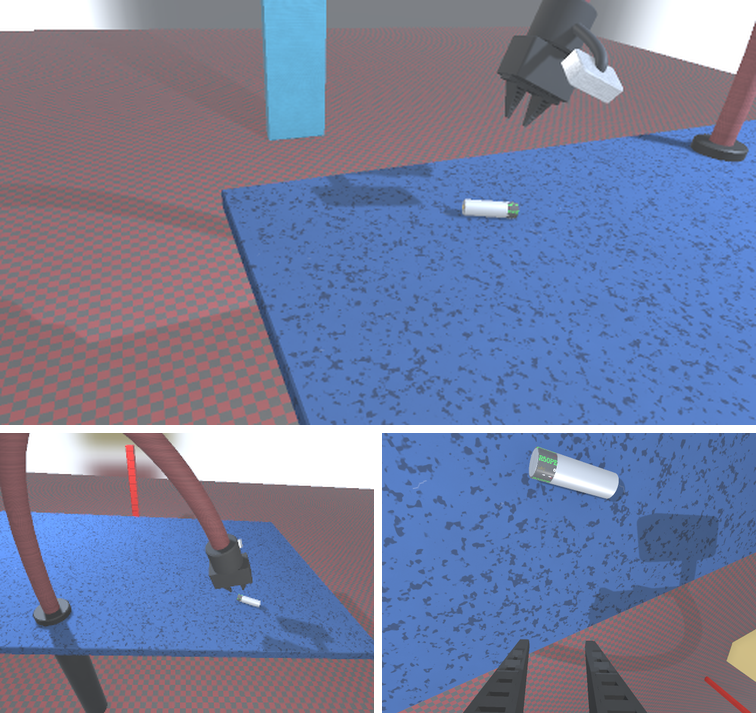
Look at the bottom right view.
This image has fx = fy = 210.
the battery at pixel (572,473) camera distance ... 0.16 metres
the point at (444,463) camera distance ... 0.14 metres
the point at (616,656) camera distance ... 1.38 metres
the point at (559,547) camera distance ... 0.20 metres
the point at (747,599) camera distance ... 1.82 metres
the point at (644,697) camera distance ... 1.79 metres
